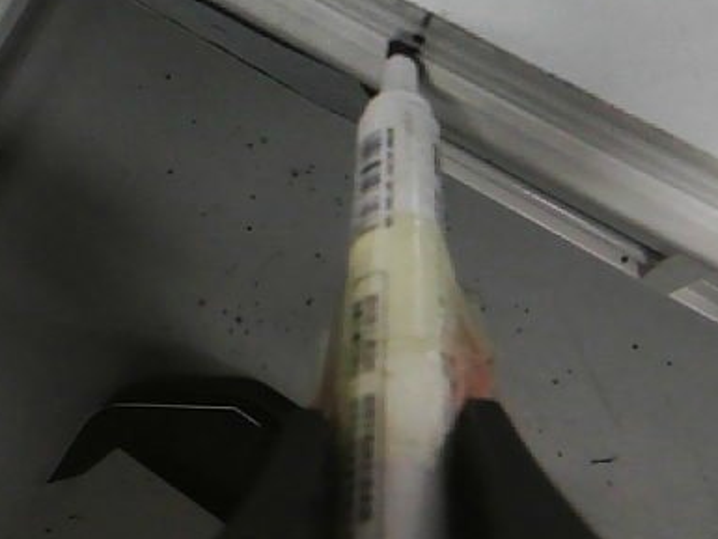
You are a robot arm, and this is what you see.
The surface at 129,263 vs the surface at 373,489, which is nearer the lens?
Going with the surface at 373,489.
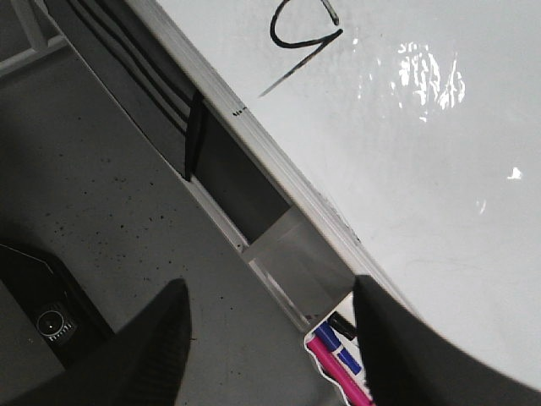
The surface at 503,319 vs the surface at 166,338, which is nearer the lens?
Going with the surface at 166,338.
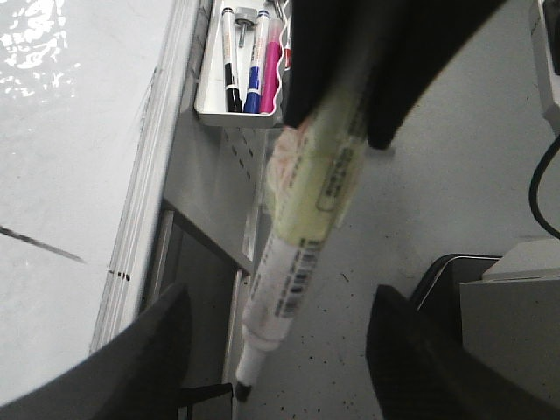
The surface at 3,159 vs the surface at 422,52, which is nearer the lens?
Going with the surface at 422,52.
